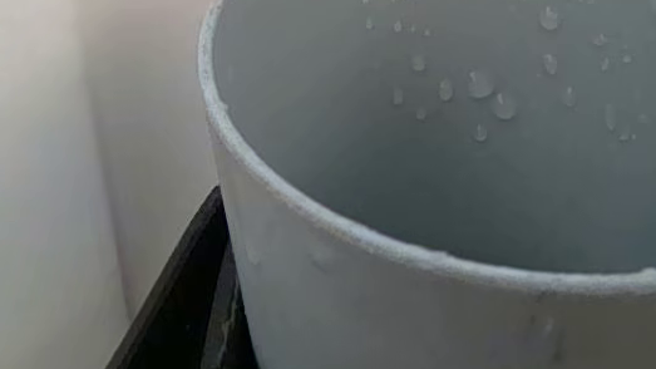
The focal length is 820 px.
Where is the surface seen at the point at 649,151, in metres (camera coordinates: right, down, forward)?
(0.050, -0.005, 0.124)

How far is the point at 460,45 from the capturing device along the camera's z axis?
13.0 centimetres

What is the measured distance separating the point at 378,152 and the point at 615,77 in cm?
3.9

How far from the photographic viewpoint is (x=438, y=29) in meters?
0.13

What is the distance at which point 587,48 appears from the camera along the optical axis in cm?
12.6

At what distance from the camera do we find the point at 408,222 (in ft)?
0.47

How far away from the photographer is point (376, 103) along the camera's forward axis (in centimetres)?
13.1

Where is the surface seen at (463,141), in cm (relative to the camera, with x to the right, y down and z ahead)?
(2.3, -0.8, 13.8)

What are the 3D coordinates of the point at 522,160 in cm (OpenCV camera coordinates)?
(3.4, -0.4, 13.9)

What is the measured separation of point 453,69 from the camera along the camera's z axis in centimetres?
13.2

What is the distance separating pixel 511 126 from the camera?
0.449ft

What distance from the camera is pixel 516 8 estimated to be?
12.8 cm

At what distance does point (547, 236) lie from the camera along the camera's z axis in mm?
142

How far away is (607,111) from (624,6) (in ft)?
0.06
